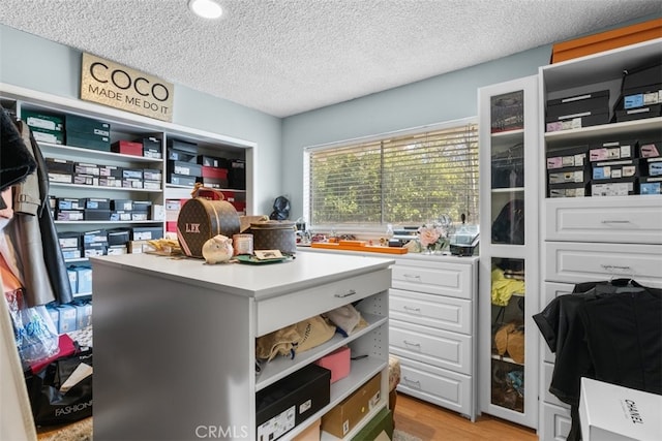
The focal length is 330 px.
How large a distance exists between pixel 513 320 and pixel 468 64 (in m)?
1.83

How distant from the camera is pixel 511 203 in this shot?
1.98m

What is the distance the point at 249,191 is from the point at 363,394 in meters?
2.68

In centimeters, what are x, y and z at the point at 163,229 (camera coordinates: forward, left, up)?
(290, 147, -8)

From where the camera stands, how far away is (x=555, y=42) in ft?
7.00

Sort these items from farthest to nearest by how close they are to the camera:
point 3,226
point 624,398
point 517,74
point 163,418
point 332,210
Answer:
point 332,210, point 517,74, point 3,226, point 624,398, point 163,418

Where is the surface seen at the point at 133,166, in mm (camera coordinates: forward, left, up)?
(2926, 1756, 479)

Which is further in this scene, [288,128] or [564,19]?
[288,128]

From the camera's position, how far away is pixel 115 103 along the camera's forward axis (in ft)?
7.97

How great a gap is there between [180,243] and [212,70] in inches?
71.9

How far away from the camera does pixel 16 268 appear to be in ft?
6.22

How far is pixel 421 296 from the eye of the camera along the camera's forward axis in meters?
2.19

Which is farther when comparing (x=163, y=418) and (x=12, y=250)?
(x=12, y=250)

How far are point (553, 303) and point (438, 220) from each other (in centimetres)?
116

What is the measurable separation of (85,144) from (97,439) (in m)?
2.02

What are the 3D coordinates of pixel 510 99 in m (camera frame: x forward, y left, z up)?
(1.97, -1.08, 0.73)

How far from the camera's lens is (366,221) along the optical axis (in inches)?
125

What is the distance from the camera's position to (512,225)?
77.8 inches

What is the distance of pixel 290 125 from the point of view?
373cm

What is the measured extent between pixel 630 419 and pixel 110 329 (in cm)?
174

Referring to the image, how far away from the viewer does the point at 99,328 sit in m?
1.22

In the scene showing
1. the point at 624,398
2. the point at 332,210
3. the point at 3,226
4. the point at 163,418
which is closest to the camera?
the point at 163,418
